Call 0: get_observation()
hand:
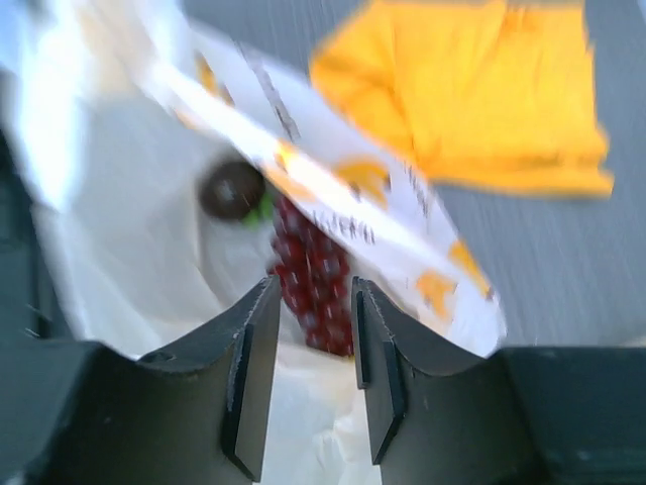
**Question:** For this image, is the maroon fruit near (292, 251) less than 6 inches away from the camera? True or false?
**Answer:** false

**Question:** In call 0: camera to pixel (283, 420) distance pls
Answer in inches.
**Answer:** 14.2 inches

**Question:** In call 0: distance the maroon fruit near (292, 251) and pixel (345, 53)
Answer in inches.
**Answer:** 8.8 inches

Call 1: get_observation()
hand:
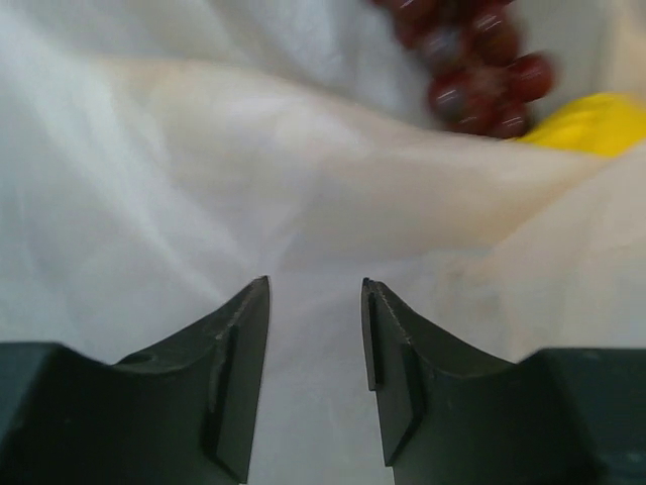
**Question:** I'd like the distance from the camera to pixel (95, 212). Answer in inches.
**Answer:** 8.3 inches

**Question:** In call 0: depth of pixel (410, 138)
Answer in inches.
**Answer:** 16.3 inches

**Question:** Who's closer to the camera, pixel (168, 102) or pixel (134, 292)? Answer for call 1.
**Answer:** pixel (168, 102)

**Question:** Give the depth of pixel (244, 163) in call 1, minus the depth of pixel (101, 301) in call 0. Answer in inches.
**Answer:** -7.2 inches

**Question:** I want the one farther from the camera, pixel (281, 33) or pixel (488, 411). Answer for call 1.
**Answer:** pixel (281, 33)

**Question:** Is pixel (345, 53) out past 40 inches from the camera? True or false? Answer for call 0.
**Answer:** false

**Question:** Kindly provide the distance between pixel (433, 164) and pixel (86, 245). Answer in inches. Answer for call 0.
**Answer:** 14.2 inches

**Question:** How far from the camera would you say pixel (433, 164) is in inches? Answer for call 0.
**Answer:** 16.2 inches

